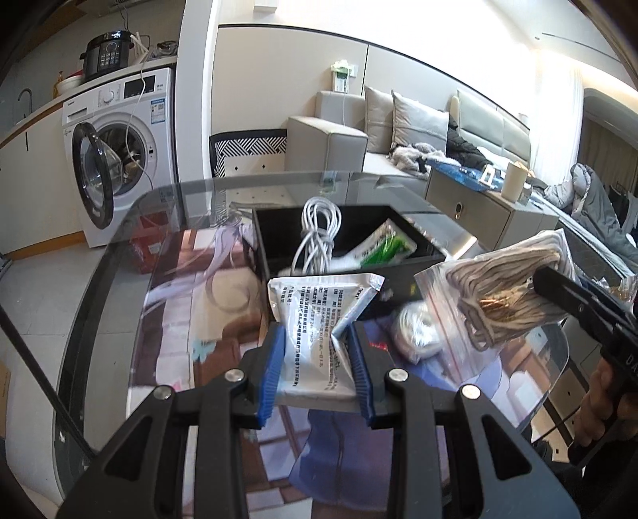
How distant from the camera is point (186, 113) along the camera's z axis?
2.680 ft

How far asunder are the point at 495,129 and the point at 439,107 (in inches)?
31.32

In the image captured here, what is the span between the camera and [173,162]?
3.063 ft

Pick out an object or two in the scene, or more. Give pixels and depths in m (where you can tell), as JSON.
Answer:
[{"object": "green-and-white packet", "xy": [385, 248], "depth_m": 0.289}, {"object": "sofa", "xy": [359, 136], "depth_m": 0.916}, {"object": "coiled white cable", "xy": [315, 236]}, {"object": "printed cartoon mat", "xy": [191, 311], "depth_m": 0.230}, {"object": "white foil pouch", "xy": [315, 315], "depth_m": 0.128}, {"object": "black box", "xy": [403, 276], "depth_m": 0.219}]

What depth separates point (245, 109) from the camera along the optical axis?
132.3 cm

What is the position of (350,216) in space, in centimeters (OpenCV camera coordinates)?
(4.2, -6.2, 30.1)

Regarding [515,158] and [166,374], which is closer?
[166,374]

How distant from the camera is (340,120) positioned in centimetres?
142.5

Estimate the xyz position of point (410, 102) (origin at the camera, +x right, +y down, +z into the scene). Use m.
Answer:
(0.581, -1.022, 1.208)

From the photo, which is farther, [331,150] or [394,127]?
[394,127]

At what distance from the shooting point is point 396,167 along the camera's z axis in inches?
47.42

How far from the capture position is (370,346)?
99 millimetres

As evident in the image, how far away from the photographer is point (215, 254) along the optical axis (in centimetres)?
30.9

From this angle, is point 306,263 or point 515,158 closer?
point 306,263

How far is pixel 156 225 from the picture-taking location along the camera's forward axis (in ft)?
1.196

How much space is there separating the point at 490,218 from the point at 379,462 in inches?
32.66

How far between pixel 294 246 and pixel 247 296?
0.282 ft

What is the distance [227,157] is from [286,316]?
164.4 centimetres
